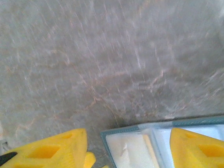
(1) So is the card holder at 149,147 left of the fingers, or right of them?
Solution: right
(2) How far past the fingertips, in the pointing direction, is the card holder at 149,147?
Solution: 5.3 cm
